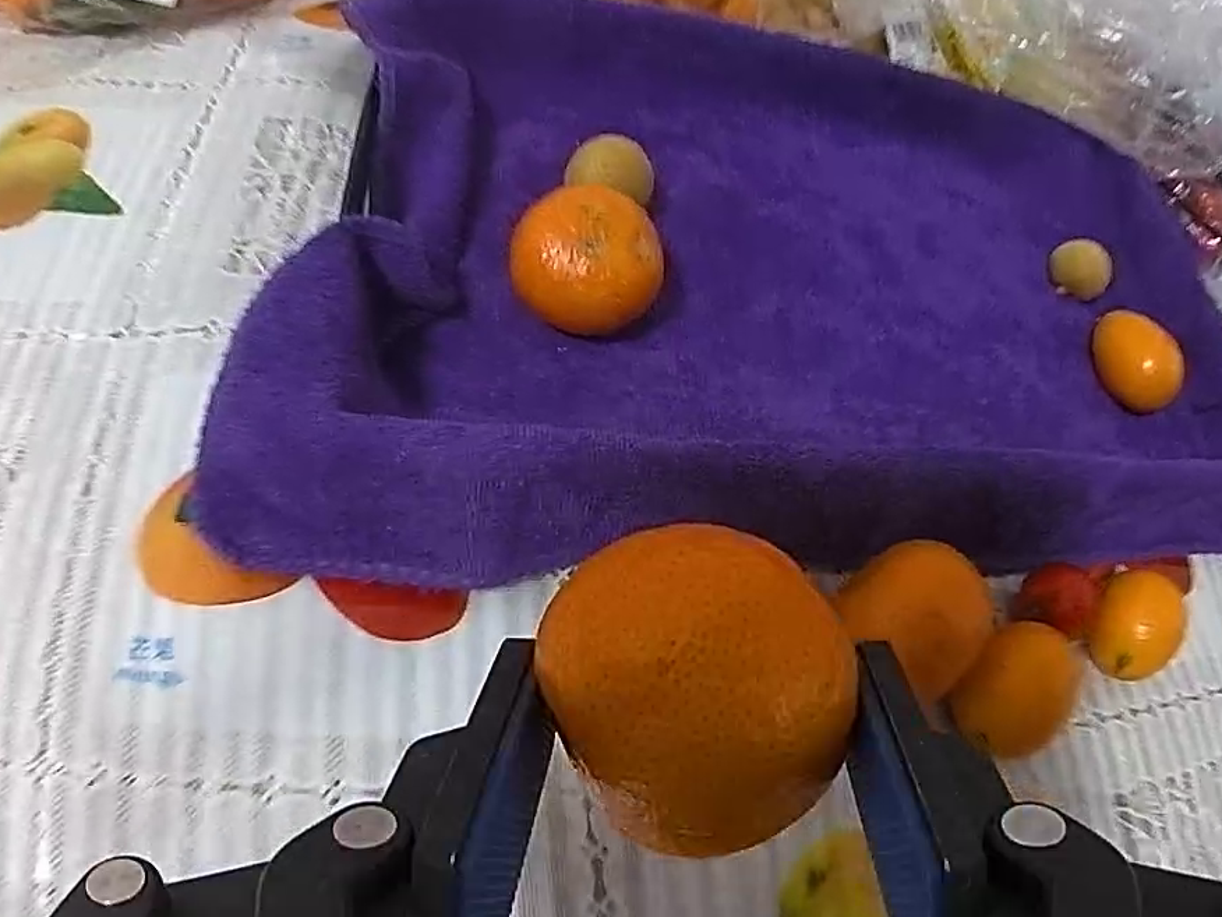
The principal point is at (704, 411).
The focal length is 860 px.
<question>What is the position of the mandarin in metres, measured from the camera along the axes x right, y down, z forward?</question>
<answer>(-0.028, -0.049, 0.218)</answer>
